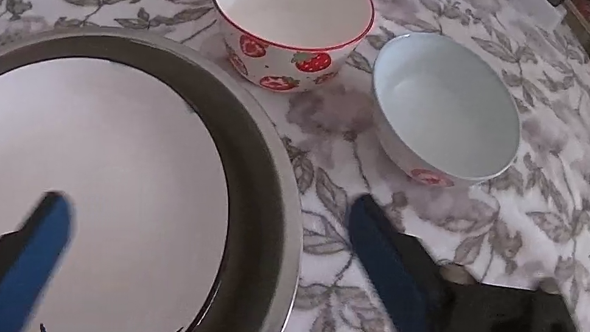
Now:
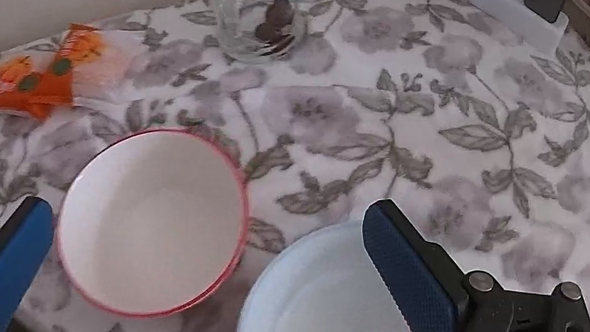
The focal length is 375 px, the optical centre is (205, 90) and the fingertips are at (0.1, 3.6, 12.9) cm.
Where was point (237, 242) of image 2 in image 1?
[366, 26]
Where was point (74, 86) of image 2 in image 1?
out of view
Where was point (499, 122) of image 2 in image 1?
[512, 49]
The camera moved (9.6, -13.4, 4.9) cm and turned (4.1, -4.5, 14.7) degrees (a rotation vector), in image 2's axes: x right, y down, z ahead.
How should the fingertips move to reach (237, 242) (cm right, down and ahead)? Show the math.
In image 1: (366, 26)
Lens distortion: too large to triangulate
Depth by eye ≈ 17.6 cm
Right of the camera ≈ 1.6 cm
Down from the camera ≈ 7.6 cm
From the fingertips = (right, down, depth) − fingertips = (1.6, 7.6, 17.6) − (0.1, 3.6, 12.9) = (1.5, 4.0, 4.7) cm
Between the fingers? no
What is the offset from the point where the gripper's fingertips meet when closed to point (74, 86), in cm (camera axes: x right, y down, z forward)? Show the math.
In image 1: out of view, so can't triangulate
Depth by eye ≈ 32.6 cm
Right of the camera ≈ -11.8 cm
Down from the camera ≈ -0.3 cm
From the fingertips = (right, down, depth) − fingertips = (-11.8, -0.3, 32.6) − (0.1, 3.6, 12.9) = (-11.9, -3.9, 19.7) cm
Between the fingers? no
